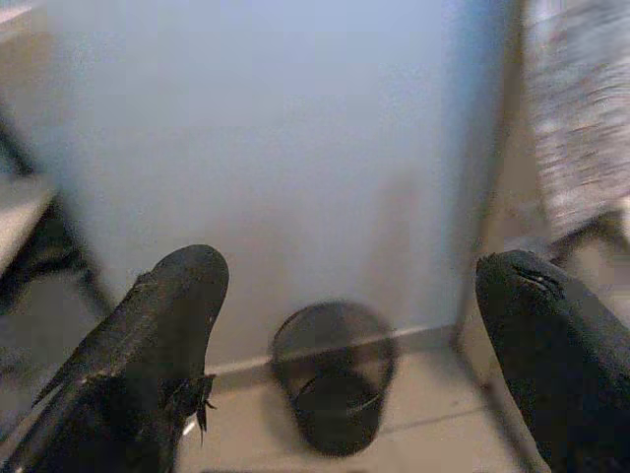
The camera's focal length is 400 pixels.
Please determine how far apart the black wastebasket located at x=335, y=370 and the spot at x=454, y=401 are. A rough figure will do. Write numbers in words.
Twenty-eight centimetres.
Report the point-to-point distance between the spot at x=521, y=315 and the spot at x=316, y=451. A rough figure will do. Write numbers in words.
Ninety-one centimetres.
Which is the far one, the spot at x=163, y=437 or the black wastebasket located at x=335, y=370?
The black wastebasket located at x=335, y=370.
